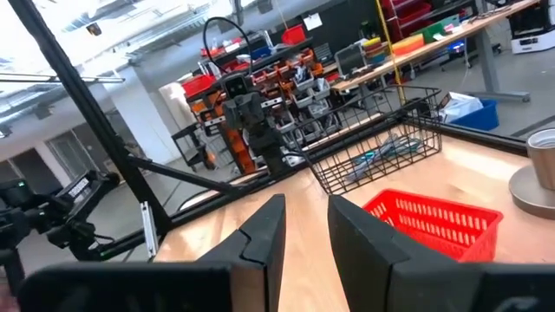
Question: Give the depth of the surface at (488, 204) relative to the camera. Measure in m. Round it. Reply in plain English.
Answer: From where the picture was taken, the surface at (488, 204) is about 0.37 meters away.

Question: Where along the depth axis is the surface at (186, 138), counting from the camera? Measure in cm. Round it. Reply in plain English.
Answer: The surface at (186, 138) sits 487 centimeters from the camera.

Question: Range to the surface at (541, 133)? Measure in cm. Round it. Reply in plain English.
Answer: Relative to the camera, the surface at (541, 133) sits at a depth of 33 centimeters.

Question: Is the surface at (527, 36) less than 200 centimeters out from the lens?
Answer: No

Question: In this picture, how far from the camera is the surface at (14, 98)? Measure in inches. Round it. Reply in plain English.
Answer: The z-distance from the camera to the surface at (14, 98) is 166 inches.

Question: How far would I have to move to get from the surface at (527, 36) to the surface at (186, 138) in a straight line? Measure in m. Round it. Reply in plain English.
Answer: Measured in 3D, the distance from the surface at (527, 36) to the surface at (186, 138) is 4.91 meters.

